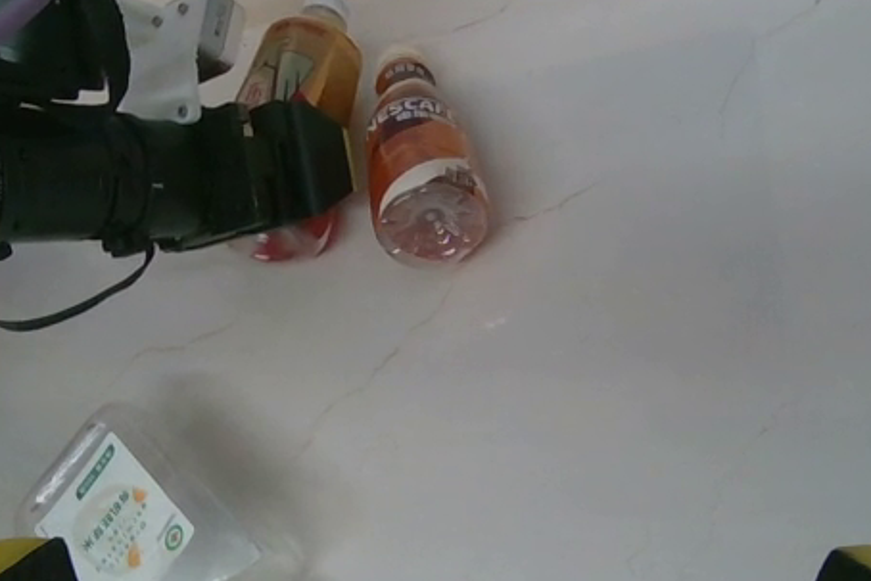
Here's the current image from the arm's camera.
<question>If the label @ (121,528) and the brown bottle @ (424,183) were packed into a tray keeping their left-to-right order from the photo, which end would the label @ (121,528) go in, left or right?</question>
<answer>Left.</answer>
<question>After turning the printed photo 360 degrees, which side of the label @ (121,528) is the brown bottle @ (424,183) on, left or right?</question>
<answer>Right.</answer>
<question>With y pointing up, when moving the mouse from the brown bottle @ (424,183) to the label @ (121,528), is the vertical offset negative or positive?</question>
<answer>Negative.</answer>
